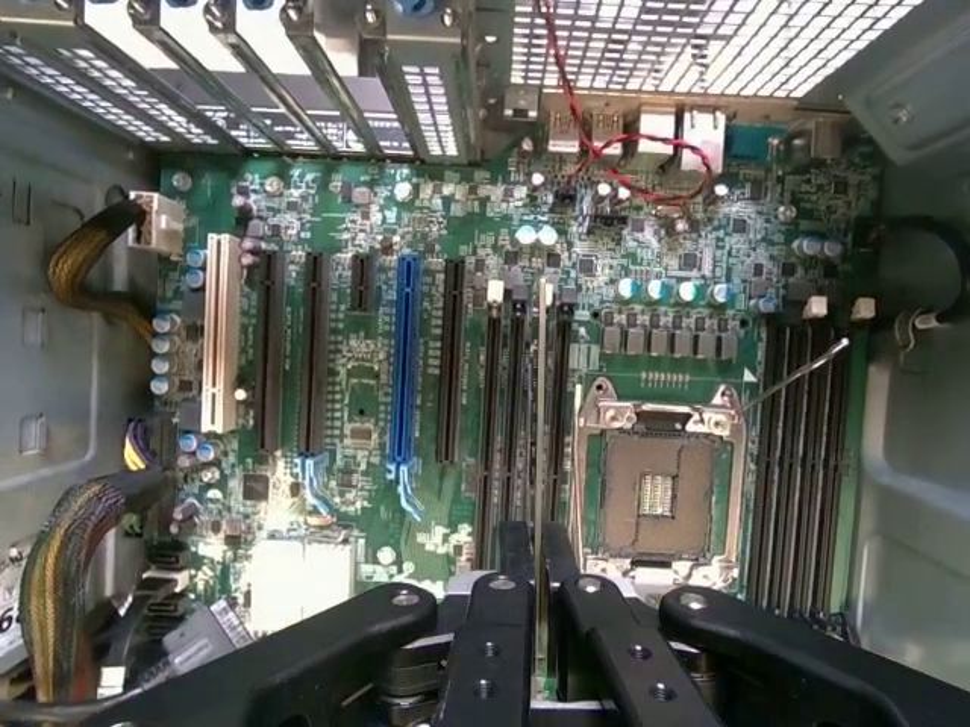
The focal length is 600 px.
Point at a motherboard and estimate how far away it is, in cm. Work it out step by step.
Pixel: (402, 349)
Opposite edges: (156, 398), (805, 363)
Span in the image = √((805 − 156)² + (398 − 363)²) = 650 px
Physical span ≈ 28.8 cm
Distance = focal length × physical span ÷ span in the image = 600 × 28.8 ÷ 650 = 26.6 cm
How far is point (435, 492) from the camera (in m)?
0.268
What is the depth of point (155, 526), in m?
0.254
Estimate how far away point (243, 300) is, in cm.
26.3
